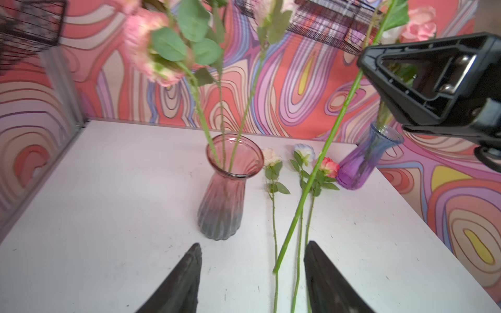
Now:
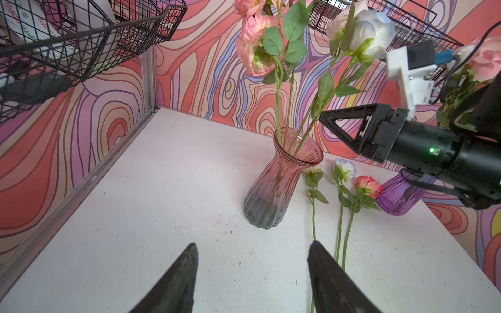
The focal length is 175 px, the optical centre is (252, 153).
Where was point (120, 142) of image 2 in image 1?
[40, 173]
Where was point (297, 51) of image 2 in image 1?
[208, 51]
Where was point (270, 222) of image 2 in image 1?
[227, 231]
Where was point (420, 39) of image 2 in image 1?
[359, 13]
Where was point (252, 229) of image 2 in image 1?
[209, 244]
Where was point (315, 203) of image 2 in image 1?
[274, 197]
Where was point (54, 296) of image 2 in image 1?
out of view
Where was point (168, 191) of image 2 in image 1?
[105, 224]
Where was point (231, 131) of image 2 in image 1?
[181, 135]
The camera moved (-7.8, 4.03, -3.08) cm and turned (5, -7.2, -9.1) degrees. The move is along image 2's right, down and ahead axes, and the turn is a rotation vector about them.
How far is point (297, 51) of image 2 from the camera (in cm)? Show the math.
Same point in image 1: (208, 51)
Lens distortion: small, but non-square pixels can throw off triangulation
Depth ≈ 27.0 cm
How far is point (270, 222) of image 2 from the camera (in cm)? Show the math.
Same point in image 1: (227, 231)
Lens distortion: small, but non-square pixels can throw off triangulation
Depth ≈ 39.4 cm
